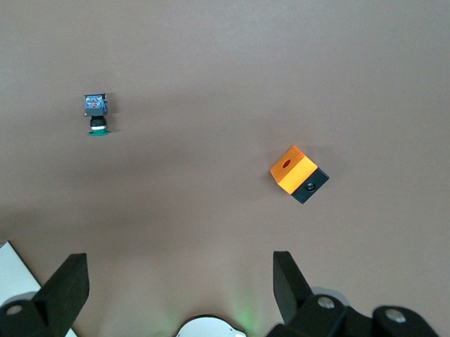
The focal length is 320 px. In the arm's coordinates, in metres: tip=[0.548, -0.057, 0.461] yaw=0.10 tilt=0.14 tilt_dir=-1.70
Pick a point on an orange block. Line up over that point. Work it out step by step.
Orange block: at (294, 168)
Spot straight below the gripper: (201, 113)
Gap right in the picture ≈ 0.168 m
Gap up in the picture ≈ -0.088 m
Picture right, in the arm's axes = (cos(yaw), sin(yaw)) = (cos(0.10), sin(0.10)) = (0.995, 0.100)
Picture up, in the arm's axes = (-sin(yaw), cos(yaw)) = (-0.100, 0.995)
Move = gap right * picture right + gap up * picture up = 0.168 * (0.995, 0.100) + (-0.088) * (-0.100, 0.995) = (0.176, -0.071) m
Goal = tip + move = (0.548, -0.057) + (0.176, -0.071) = (0.724, -0.128) m
Distance to move = sqrt(0.176^2 + (-0.071)^2) = 0.190 m
Lined up before moving (within 0.02 m)? 0.190 >= 0.02, so no
